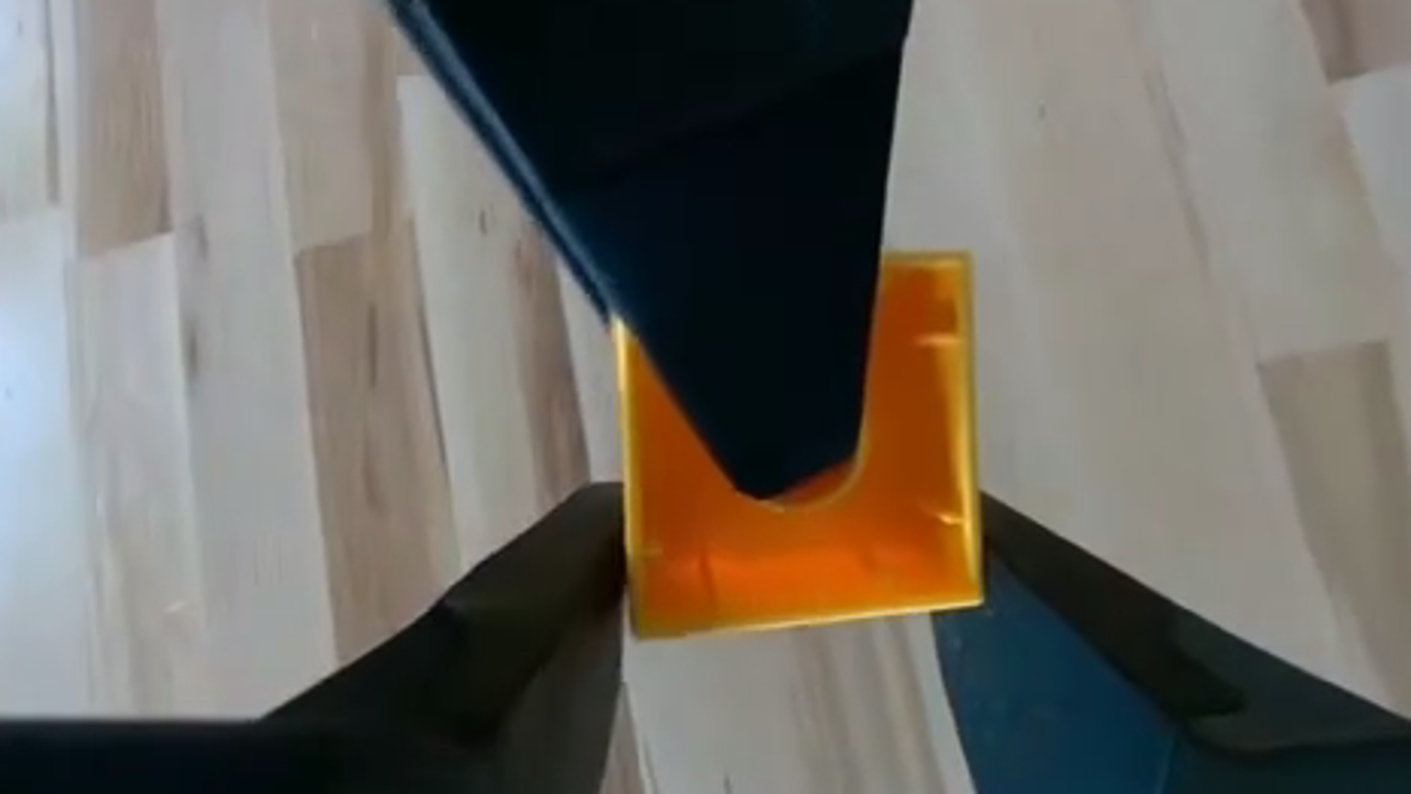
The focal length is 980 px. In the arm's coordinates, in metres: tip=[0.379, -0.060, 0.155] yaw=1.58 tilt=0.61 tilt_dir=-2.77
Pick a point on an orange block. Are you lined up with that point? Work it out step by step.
Orange block: pixel (858, 550)
Going straight down, the gripper lands at: (785, 534)
Offset right in the image ≈ 0.009 m
Offset up in the image ≈ -0.003 m
Image right, in the arm's axes = (cos(yaw), sin(yaw)) = (cos(1.58), sin(1.58)) = (-0.009, 1.000)
Image up, in the arm's axes = (-sin(yaw), cos(yaw)) = (-1.000, -0.009)
Move = offset right · image right + offset up · image up = 0.009 · (-0.009, 1.000) + (-0.003) · (-1.000, -0.009) = (0.003, 0.009) m
Target = tip + move = (0.379, -0.060) + (0.003, 0.009) = (0.382, -0.051) m
Distance to move = √(0.003² + 0.009²) = 0.009 m
Lined up (within 0.02 m)? 0.009 < 0.02, so yes
